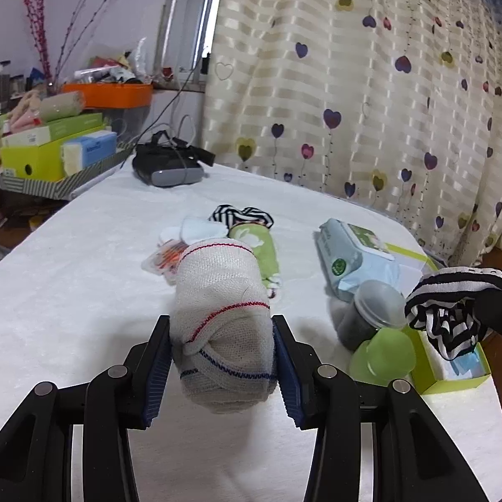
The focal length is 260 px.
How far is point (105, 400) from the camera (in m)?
0.061
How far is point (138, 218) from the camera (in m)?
0.385
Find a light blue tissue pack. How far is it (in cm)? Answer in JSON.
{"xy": [354, 256], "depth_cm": 29.2}
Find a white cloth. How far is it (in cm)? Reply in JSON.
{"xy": [221, 336], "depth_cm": 9.0}
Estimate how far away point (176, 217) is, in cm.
40.4
